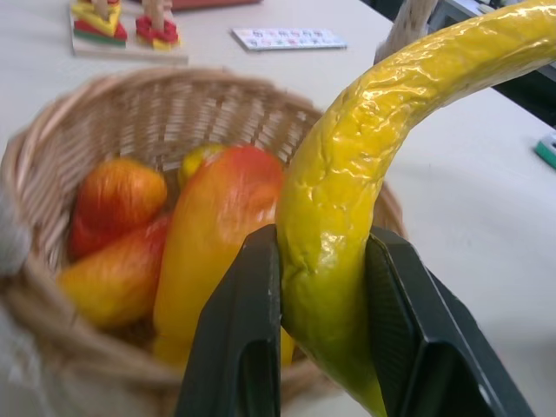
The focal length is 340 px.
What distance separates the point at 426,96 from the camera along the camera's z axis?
0.297ft

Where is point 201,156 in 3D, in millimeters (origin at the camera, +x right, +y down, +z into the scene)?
(-51, -36, 232)

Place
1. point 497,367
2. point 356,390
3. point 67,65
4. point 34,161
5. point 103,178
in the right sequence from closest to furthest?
point 497,367, point 356,390, point 34,161, point 103,178, point 67,65

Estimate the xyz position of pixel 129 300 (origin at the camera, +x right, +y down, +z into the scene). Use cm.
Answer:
(-7.2, 4.4, 16.6)

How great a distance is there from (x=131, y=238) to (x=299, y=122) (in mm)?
132

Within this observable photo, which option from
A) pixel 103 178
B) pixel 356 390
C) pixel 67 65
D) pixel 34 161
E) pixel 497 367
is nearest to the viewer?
pixel 497 367

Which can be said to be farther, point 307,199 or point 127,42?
point 127,42

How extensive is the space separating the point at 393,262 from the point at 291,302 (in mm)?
24

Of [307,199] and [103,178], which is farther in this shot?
[103,178]

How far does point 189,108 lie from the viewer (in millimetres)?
224

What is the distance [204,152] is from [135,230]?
7.3 centimetres

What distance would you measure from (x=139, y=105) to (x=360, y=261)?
17.9 cm

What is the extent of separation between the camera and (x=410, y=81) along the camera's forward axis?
0.293 feet

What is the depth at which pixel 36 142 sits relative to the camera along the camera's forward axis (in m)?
0.142

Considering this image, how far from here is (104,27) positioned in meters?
0.363

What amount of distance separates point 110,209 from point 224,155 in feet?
0.238

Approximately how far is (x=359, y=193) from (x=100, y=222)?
0.168 m

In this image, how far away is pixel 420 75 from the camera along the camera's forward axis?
90mm

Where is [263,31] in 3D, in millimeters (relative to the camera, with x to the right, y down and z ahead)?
(-19, -261, 498)

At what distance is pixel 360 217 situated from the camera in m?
0.079

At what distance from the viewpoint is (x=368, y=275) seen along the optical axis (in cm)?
7.8

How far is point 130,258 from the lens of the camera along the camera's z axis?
0.170 m

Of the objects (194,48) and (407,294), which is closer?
(407,294)
